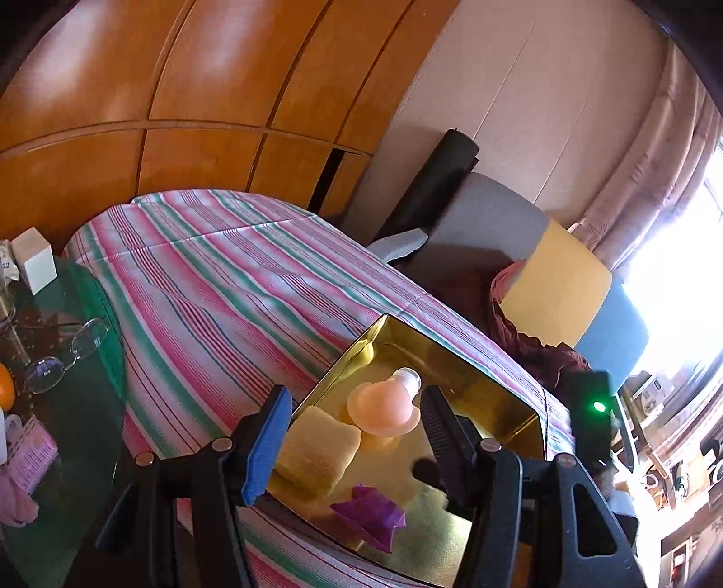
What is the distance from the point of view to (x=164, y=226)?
0.390 m

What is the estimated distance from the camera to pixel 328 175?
108.0 cm

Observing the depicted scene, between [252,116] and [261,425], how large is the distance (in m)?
0.820

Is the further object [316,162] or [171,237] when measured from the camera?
[316,162]

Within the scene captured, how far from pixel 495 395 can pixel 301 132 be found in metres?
0.943

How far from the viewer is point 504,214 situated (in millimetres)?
922

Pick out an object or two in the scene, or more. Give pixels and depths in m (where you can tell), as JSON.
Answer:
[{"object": "green glass side table", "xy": [68, 407]}, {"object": "dark red cloth", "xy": [533, 339], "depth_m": 0.866}, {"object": "yellow sponge", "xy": [316, 452], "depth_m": 0.194}, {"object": "striped tablecloth", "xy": [235, 290], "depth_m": 0.353}, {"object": "white cube", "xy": [34, 263]}, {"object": "gold tin box", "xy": [468, 383], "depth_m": 0.358}]

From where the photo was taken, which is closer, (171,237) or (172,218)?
(171,237)

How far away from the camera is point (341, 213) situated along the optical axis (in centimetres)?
137.5

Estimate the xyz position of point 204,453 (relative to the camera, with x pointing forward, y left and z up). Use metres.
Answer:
(0.065, 0.044, -0.040)

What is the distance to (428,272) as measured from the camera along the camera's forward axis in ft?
3.541

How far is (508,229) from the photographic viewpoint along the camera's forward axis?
92.2cm

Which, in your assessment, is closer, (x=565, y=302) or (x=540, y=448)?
(x=540, y=448)

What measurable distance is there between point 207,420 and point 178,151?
63.2 cm

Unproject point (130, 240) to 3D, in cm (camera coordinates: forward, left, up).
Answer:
(32.5, 36.1, 12.0)

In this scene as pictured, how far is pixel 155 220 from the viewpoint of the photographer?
1.279ft

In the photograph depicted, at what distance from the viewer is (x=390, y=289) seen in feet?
1.749

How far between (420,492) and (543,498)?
217 millimetres
